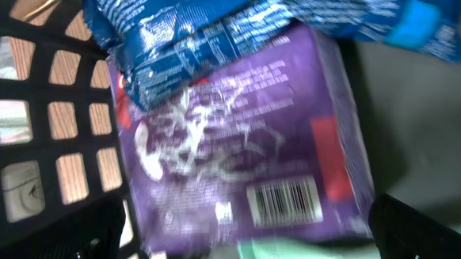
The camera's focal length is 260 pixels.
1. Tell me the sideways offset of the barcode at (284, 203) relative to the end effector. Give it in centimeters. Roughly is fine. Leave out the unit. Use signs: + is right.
+2
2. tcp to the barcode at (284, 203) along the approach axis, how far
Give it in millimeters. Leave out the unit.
17
